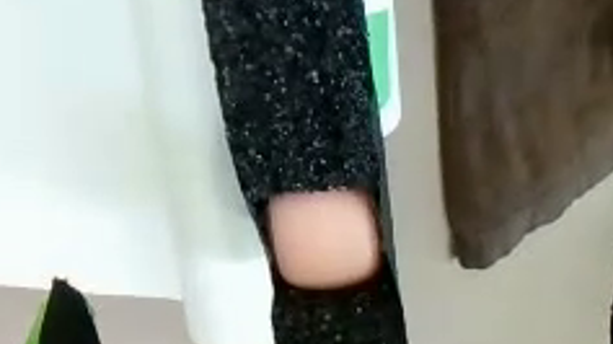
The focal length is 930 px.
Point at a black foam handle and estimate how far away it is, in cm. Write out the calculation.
Position in the image: (303, 86)
Opposite edges: (234, 165), (382, 145)
Size in the image = √((382 − 234)² + (165 − 145)²) = 149 px
True size ≈ 2.0 cm
Distance = focal length × true size / size in the image = 930 × 2.0 / 149 = 12.5 cm
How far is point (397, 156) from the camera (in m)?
0.364
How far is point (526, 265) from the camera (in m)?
0.448
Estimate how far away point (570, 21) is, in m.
0.414
